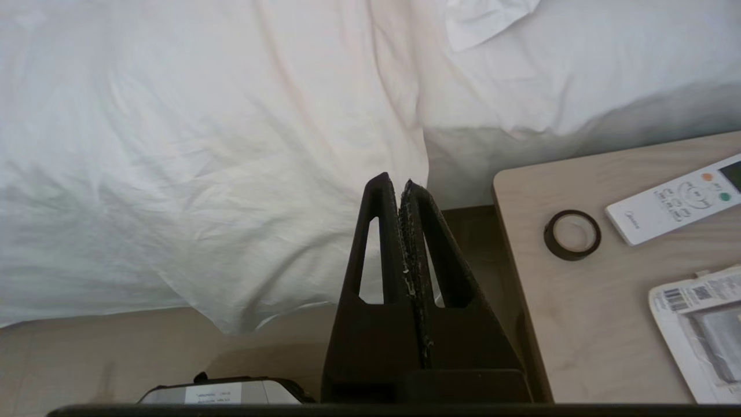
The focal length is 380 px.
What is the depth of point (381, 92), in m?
0.391
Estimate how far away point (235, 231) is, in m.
0.445
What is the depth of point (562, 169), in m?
0.460
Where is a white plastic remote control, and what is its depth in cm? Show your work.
Position in the image: (677, 200)
Opposite edges: (672, 180), (689, 223)
Span in the image = √((689 − 672)² + (223 − 180)²) = 46 px
Real span ≈ 5.1 cm
Distance from the camera = focal length × real span / span in the image = 380 × 5.1 / 46 = 42.1 cm
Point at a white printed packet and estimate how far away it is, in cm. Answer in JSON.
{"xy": [700, 324], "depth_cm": 36.3}
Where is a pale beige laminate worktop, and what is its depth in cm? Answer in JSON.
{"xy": [584, 324], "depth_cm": 39.1}
